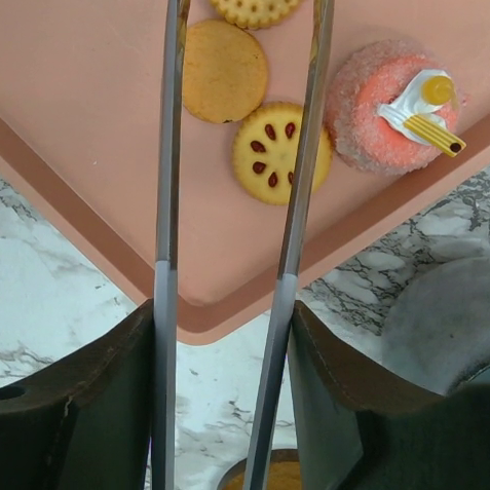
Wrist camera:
Tapping the yellow cookie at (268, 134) on its left side as the camera sees it: will that move the yellow cookie away from the pink cake?
no
Would packing the pink cake away shrink the tally of items right of the gripper in the camera's view?
yes
